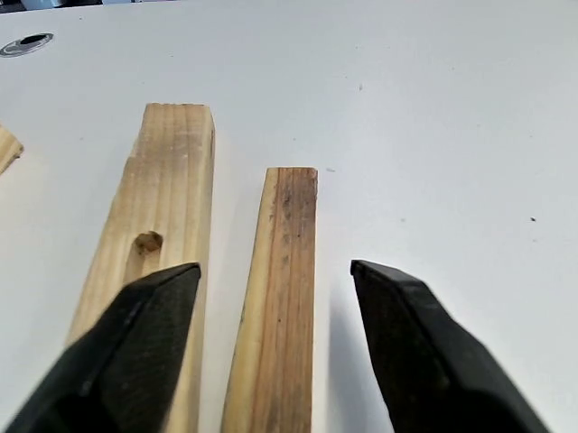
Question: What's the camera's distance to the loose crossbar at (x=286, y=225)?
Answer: Maybe 0.119 m.

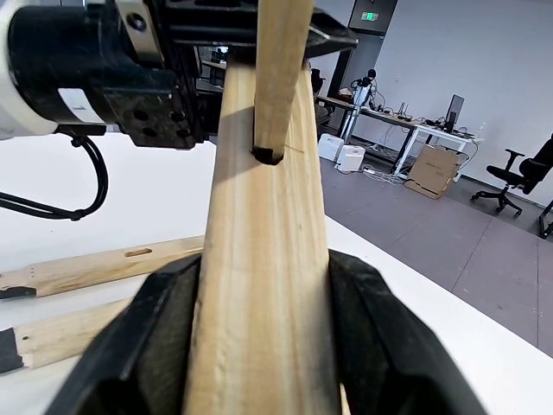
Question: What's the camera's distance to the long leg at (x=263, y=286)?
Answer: Maybe 0.079 m.

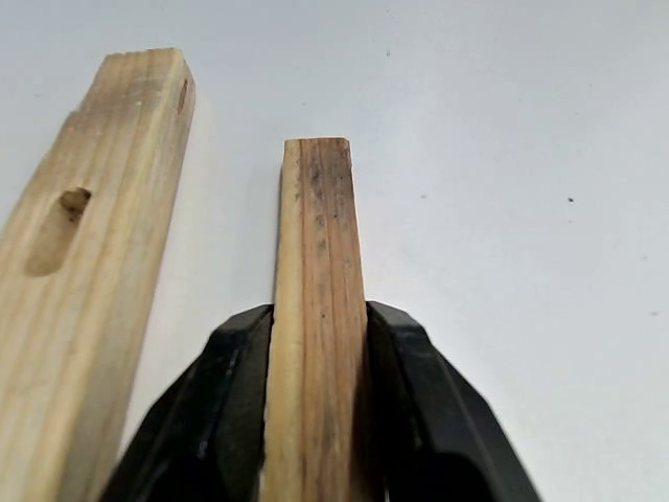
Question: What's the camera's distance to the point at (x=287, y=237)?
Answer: Maybe 0.104 m.

